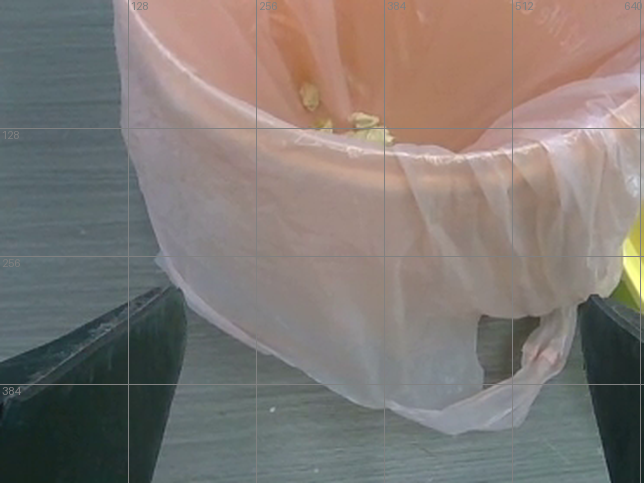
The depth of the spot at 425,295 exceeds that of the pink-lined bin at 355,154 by 4.4 centimeters.
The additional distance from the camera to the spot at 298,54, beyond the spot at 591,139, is 18.3 centimeters.
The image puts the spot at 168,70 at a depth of 23.1 centimeters.
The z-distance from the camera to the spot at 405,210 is 23.5 centimeters.
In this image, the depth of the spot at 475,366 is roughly 37.3 centimeters.
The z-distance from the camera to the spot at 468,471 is 40.7 centimeters.
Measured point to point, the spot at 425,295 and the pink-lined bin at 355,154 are 7.4 centimeters apart.
